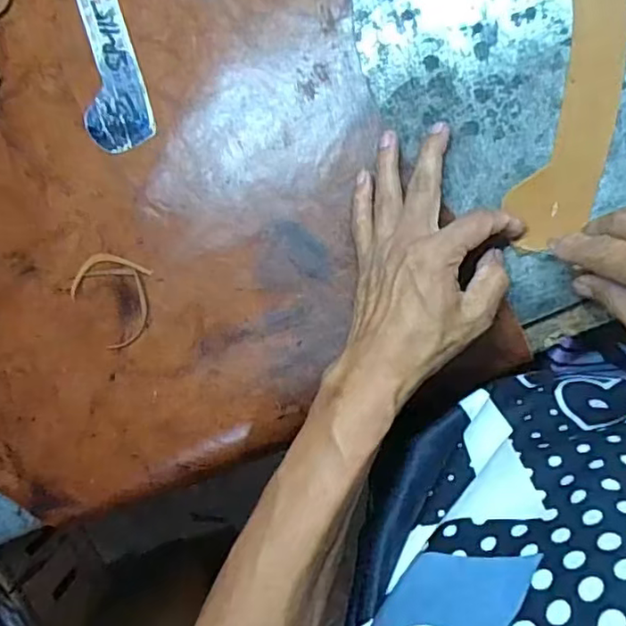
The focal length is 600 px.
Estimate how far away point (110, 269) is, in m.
0.457
